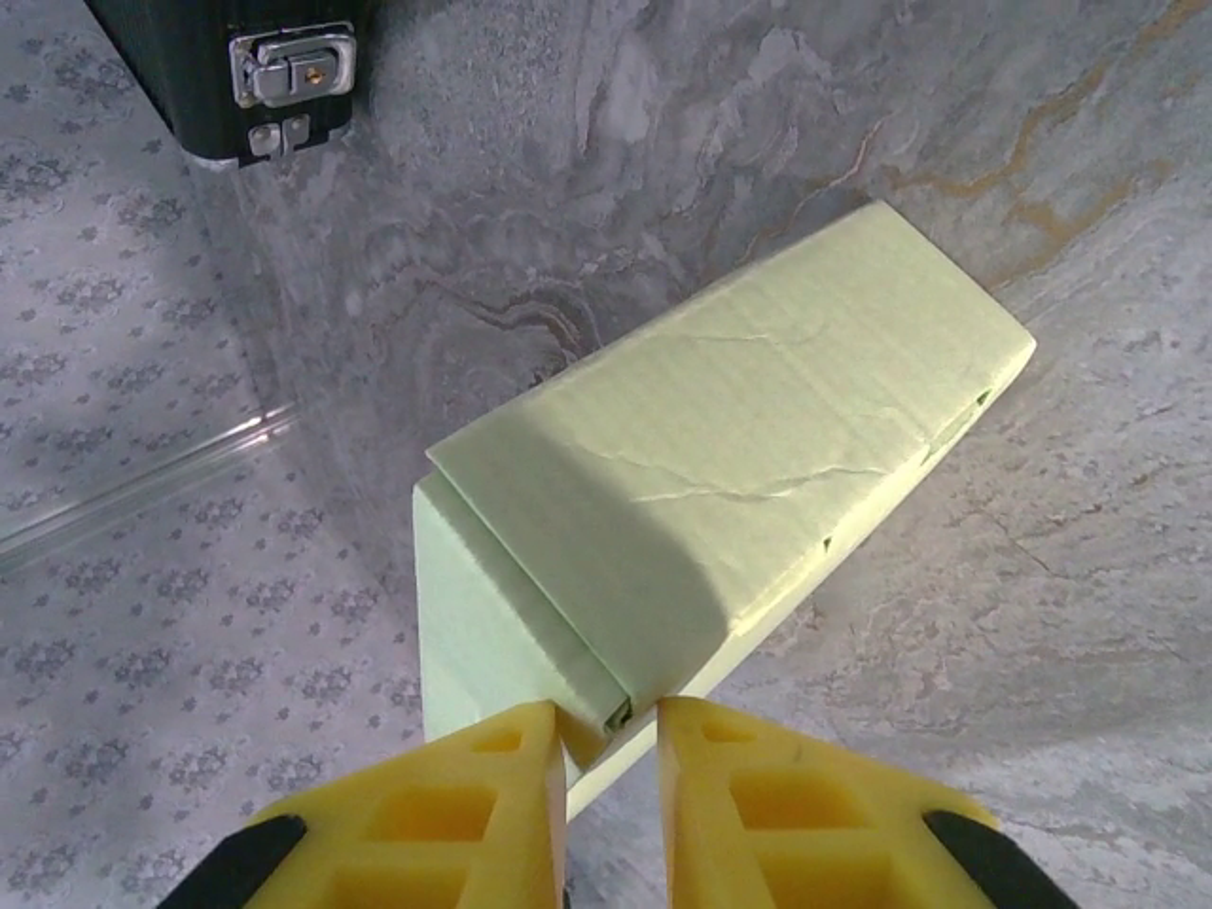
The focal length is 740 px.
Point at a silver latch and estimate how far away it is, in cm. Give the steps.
Pixel: (300, 65)
Edge pixels: (231, 75), (355, 58)
Apparent size = sqrt((355 - 231)**2 + (75 - 58)**2) = 125 px
True size ~ 3.9 cm
Distance from the camera = focal length * true size / apparent size = 740 * 3.9 / 125 = 23.1 cm
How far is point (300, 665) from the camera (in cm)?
74.9
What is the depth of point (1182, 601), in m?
0.131
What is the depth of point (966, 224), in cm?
12.9
